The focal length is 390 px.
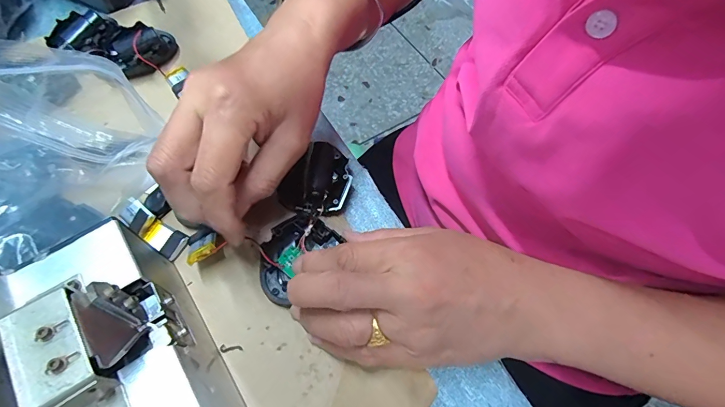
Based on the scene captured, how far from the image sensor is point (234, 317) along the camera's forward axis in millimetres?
258

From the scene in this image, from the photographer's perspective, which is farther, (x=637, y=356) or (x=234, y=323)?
(x=234, y=323)

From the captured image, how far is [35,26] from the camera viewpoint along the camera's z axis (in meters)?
0.380

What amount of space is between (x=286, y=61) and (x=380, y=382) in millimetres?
193

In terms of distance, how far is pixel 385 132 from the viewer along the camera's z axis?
1.228 meters

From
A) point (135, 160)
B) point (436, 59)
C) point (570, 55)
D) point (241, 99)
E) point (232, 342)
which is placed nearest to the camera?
point (570, 55)

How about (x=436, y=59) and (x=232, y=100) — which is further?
(x=436, y=59)

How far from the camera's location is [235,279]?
0.268m

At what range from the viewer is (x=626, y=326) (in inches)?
8.12

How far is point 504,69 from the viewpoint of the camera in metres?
0.201

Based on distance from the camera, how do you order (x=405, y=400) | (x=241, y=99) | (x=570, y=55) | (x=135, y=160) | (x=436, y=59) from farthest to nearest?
(x=436, y=59) > (x=135, y=160) > (x=405, y=400) > (x=241, y=99) > (x=570, y=55)

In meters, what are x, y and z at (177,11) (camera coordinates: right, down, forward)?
(-0.184, -0.191, 0.379)

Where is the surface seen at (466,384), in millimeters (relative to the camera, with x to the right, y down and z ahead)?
(63, 109, 240)

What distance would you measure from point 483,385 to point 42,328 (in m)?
0.226

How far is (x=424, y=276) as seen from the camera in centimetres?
20.9

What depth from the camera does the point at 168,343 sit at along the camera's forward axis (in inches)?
7.01

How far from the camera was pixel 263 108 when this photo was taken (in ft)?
0.672

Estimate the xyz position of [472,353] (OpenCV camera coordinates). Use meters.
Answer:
(0.061, 0.084, 0.220)

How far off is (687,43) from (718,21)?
0.010m

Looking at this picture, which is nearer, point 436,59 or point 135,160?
point 135,160

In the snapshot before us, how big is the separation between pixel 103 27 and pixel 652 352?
0.481 meters

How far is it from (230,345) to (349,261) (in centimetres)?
9.7
